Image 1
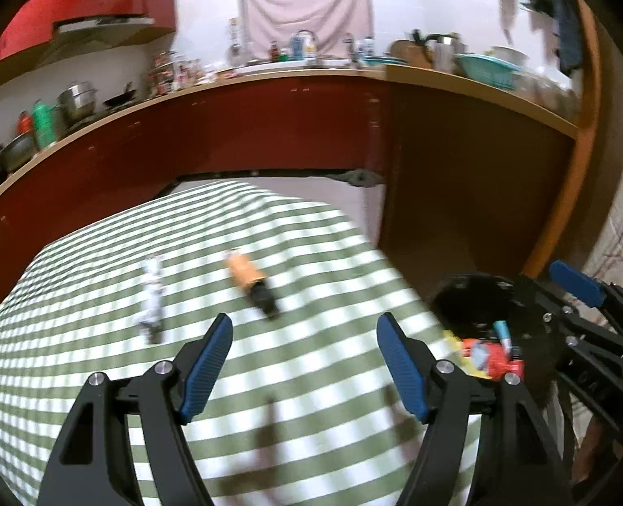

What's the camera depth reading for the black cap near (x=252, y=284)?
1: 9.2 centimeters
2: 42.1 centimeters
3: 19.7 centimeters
3
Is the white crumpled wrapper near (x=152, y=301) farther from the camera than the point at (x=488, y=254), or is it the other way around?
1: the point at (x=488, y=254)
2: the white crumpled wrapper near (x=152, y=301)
1
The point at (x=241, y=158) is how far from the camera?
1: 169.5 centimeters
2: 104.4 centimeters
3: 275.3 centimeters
1
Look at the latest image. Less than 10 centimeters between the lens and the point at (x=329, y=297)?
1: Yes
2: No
2
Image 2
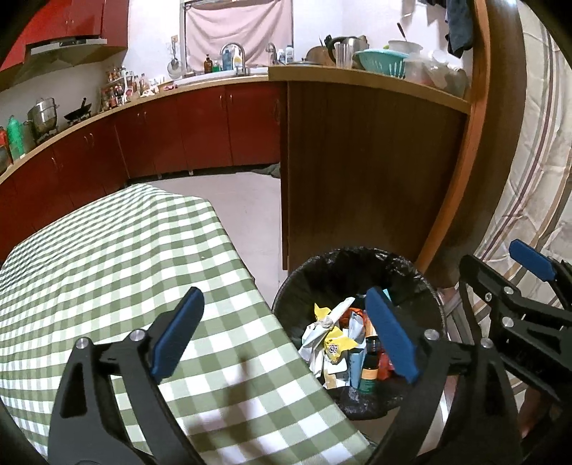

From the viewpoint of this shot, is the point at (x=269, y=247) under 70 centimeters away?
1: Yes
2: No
2
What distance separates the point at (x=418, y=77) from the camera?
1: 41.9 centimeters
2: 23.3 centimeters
1
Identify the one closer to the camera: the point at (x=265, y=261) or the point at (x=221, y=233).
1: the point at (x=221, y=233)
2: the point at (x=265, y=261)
1
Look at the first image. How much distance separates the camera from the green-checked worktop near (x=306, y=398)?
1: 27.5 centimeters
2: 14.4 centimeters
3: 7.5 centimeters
2
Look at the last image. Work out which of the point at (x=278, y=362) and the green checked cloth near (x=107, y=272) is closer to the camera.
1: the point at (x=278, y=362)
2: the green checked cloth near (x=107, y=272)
1
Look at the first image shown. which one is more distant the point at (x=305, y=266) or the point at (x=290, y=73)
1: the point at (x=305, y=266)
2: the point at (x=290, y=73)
2
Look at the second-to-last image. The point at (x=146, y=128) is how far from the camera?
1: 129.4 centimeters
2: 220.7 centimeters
1
